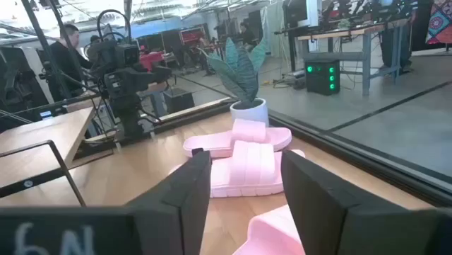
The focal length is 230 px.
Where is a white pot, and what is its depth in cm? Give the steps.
Pixel: (256, 113)
Endpoints: (230, 106), (266, 113)
Apparent size = √((266 - 230)² + (113 - 106)²) = 37 px
Real size ≈ 9.5 cm
Distance = focal length × real size / apparent size = 230 × 9.5 / 37 = 59.1 cm
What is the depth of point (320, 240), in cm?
7.2
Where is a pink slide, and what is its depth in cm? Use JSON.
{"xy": [250, 131], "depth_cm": 48.7}
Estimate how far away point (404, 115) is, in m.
2.519
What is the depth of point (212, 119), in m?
0.781
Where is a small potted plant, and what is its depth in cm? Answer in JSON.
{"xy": [237, 69], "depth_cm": 54.4}
